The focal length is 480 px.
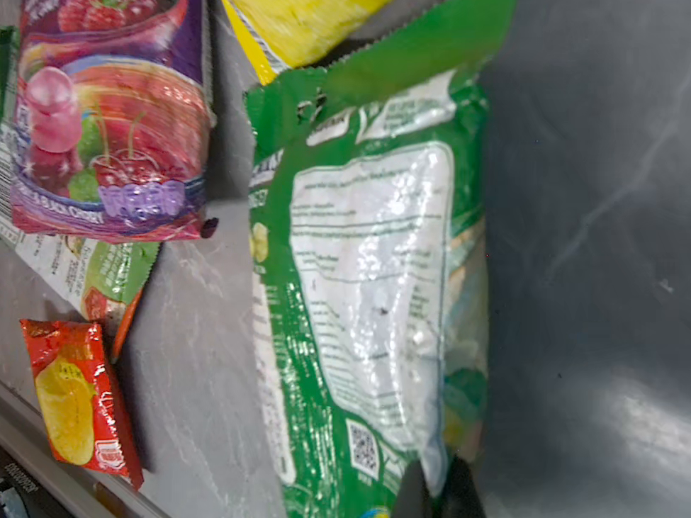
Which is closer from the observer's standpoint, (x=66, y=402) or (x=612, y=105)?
(x=612, y=105)

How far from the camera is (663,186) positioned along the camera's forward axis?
0.102 metres

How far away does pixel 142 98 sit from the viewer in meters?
0.188

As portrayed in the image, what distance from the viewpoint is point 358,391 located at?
103 millimetres

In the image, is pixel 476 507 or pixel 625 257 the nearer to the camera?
pixel 476 507

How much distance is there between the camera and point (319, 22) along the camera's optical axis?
119 mm

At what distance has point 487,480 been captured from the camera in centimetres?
15.2

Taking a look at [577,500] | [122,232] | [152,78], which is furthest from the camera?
[122,232]

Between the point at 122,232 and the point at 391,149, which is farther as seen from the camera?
the point at 122,232

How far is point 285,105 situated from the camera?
13.4 cm

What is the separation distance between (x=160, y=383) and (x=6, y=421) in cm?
26.6

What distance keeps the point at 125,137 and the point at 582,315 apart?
16.7 cm

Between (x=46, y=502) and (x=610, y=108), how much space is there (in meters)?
0.439

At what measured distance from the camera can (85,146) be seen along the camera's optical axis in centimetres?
19.9

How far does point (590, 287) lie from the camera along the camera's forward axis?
0.389 ft

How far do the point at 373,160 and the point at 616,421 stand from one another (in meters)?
0.093

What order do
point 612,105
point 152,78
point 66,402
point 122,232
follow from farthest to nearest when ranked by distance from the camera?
point 66,402 > point 122,232 > point 152,78 > point 612,105

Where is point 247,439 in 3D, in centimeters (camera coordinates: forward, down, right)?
(23.2, 7.4, -4.0)

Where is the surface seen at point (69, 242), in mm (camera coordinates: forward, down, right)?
(286, -10, -142)

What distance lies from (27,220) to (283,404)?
18.0 cm

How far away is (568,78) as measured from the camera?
111mm

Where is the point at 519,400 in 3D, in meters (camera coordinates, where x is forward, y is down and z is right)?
(0.139, 0.039, 0.052)

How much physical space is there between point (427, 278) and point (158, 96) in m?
0.143
